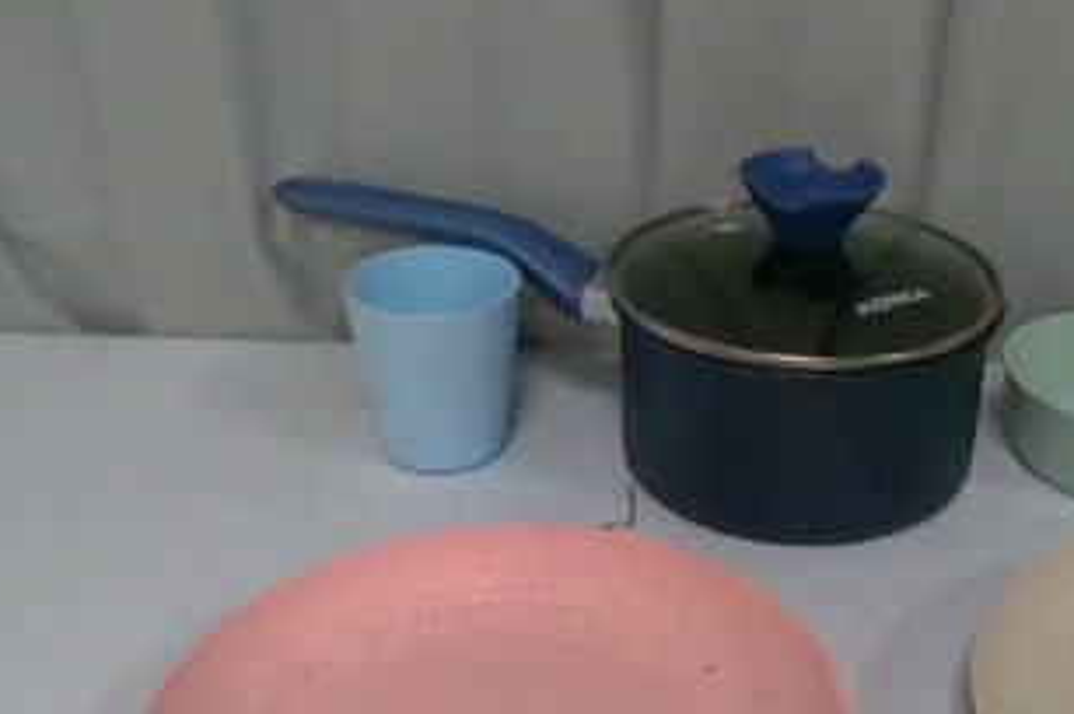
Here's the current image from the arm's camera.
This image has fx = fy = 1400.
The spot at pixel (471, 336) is 7.0 cm above the tabletop.
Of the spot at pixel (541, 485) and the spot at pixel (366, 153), the spot at pixel (366, 153) is higher.
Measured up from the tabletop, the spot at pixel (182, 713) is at 2.5 cm.
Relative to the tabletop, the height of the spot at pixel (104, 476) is 0.0 cm.
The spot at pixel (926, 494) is 1.6 cm above the tabletop.
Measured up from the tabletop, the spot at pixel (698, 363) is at 8.2 cm.
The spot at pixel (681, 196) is 9.5 cm above the tabletop.
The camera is 33.3 cm above the tabletop.
